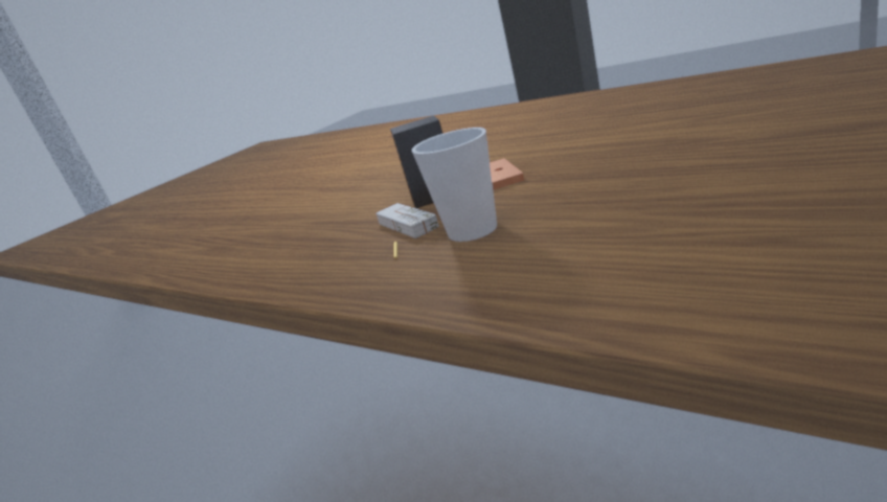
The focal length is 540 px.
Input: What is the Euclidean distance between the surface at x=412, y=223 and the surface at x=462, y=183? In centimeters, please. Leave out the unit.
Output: 9
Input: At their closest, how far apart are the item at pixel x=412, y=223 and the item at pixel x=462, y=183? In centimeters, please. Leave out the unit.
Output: 2
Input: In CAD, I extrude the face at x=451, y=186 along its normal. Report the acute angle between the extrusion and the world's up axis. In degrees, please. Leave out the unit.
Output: 83
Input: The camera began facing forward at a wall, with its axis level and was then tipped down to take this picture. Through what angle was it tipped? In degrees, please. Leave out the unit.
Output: 23
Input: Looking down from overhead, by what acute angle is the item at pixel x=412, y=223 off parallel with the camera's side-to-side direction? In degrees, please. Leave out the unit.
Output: 57
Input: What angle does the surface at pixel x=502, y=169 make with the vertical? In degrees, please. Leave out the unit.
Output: 88
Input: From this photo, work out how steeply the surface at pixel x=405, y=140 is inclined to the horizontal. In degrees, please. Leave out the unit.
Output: 90
